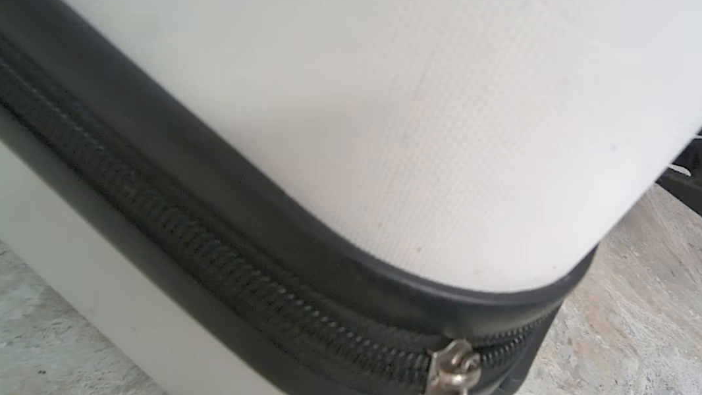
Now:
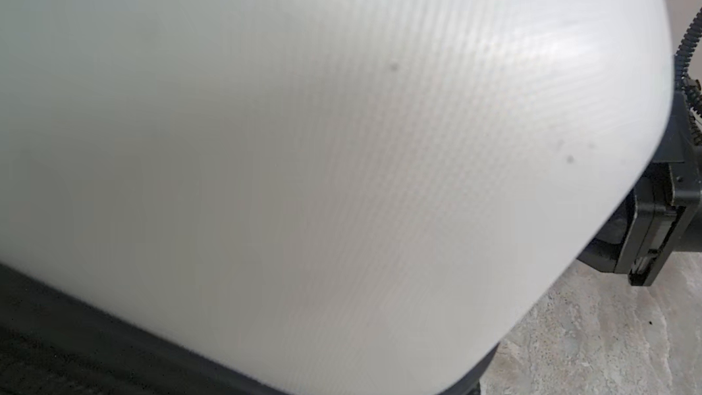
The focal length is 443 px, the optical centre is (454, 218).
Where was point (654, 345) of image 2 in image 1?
out of view
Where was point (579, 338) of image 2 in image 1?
out of view
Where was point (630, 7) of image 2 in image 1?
moved
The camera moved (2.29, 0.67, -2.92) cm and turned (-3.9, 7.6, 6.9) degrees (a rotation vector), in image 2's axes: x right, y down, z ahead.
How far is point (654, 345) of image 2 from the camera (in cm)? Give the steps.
In image 1: out of view, so can't triangulate
Estimated depth ~ 35.5 cm
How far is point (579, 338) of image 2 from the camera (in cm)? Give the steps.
In image 1: out of view, so can't triangulate
Estimated depth ~ 31.7 cm
